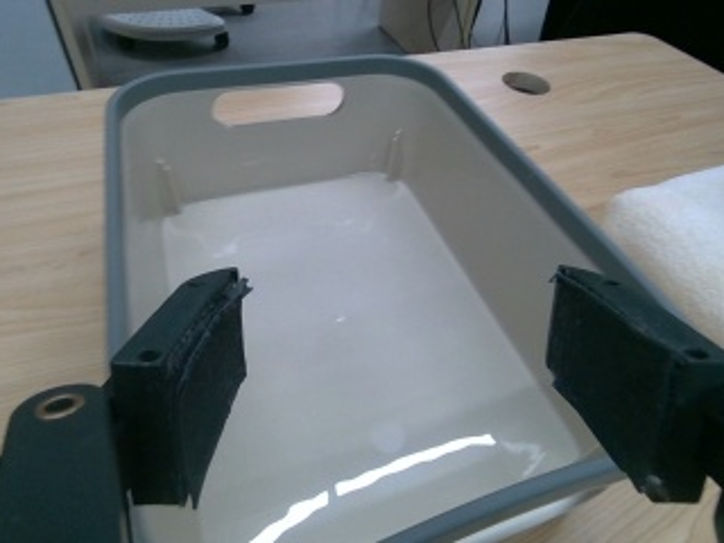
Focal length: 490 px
Query: Is it the case that point <259, 213> lies farther from the camera than point <89, 417>? Write 1 for yes and 0 for no.
Result: 1
Query: Range to point <401, 378>? Use a full sentence.
Result: Point <401, 378> is at a depth of 25.2 centimetres.
Query: What is the distance between point <338, 150> and point <369, 415>, measured point to point? Use a full sentence.
Result: A straight line from point <338, 150> to point <369, 415> would be 18.7 centimetres long.
Query: Based on this photo, what's the distance between point <320, 281> and point <89, 417>? Use a full sentence.
Result: The estimated distance from point <89, 417> to point <320, 281> is 23.3 centimetres.
Query: Is point <338, 150> set back farther from the camera than point <320, 281>? Write 1 for yes and 0 for no.
Result: 1
Query: How far into the scene is point <369, 415>, counting from the camera? Use a full sentence.
Result: Point <369, 415> lies at roughly 23.7 centimetres from the camera.
Query: depth of point <403, 48>
Use a full sentence.
Result: Point <403, 48> lies at roughly 189.8 centimetres from the camera.
Query: How far is point <259, 213> from point <403, 48>? Use a full sentence.
Result: Point <259, 213> and point <403, 48> are 178.9 centimetres apart.
